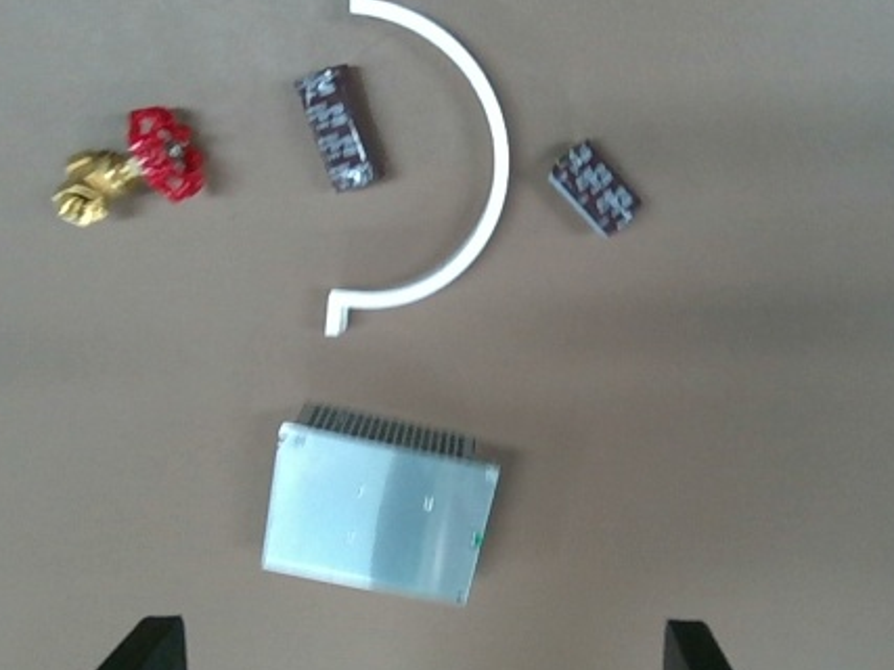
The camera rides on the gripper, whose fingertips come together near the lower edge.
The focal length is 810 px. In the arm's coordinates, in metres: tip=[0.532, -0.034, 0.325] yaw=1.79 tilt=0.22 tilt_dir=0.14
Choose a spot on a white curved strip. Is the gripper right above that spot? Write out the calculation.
White curved strip: at (365, 3)
Going straight down, the gripper lands at: (466, 291)
Gap right in the picture ≈ -0.046 m
Gap up in the picture ≈ 0.156 m
Picture right, in the arm's axes = (cos(yaw), sin(yaw)) = (cos(1.79), sin(1.79)) = (-0.217, 0.976)
Picture up, in the arm's axes = (-sin(yaw), cos(yaw)) = (-0.976, -0.217)
Move = gap right × picture right + gap up × picture up = -0.046 × (-0.217, 0.976) + 0.156 × (-0.976, -0.217) = (-0.142, -0.079) m
New position = tip + move = (0.532, -0.034) + (-0.142, -0.079) = (0.390, -0.113) m
Distance to move = √((-0.142)² + (-0.079)²) = 0.162 m
Lined up (within 0.02 m)? 0.162 ≥ 0.02, so no
